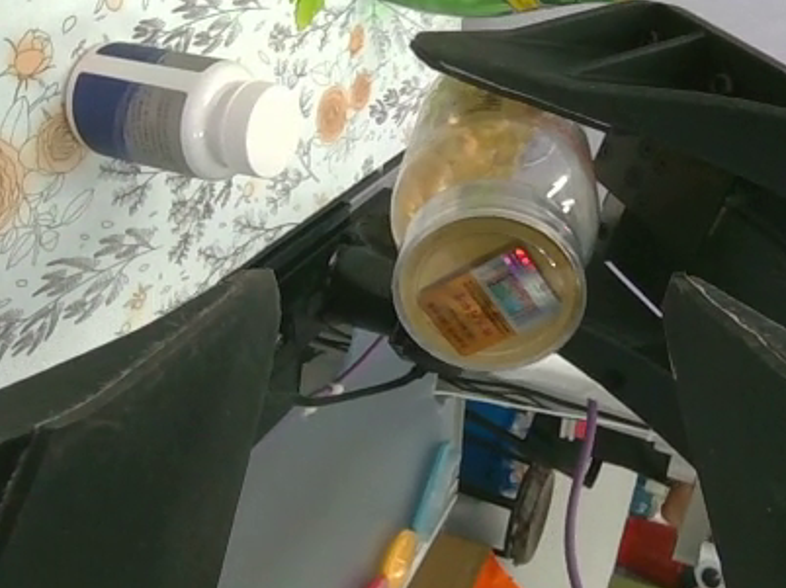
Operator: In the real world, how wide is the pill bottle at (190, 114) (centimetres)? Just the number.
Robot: 4.7
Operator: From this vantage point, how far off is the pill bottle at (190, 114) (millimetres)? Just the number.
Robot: 294
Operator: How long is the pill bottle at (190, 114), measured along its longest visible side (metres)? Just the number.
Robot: 0.095
